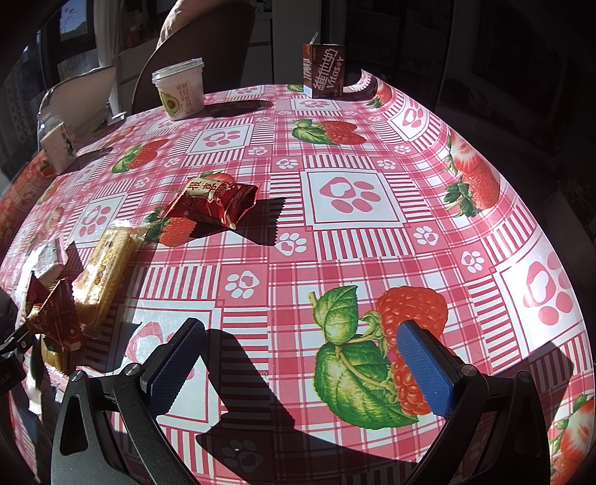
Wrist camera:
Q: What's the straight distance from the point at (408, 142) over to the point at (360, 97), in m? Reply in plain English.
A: The direct distance between the point at (408, 142) and the point at (360, 97) works out to 0.204 m.
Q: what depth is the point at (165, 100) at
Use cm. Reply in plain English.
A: The camera is separated from the point at (165, 100) by 28.8 cm.
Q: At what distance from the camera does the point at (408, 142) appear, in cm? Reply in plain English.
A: The estimated depth of the point at (408, 142) from the camera is 24.4 cm.
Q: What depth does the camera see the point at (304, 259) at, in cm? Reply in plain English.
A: The depth of the point at (304, 259) is 14.9 cm.
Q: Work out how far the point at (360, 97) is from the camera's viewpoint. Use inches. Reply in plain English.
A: The camera sees the point at (360, 97) at a depth of 14.1 in.
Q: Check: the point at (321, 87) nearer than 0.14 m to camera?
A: no
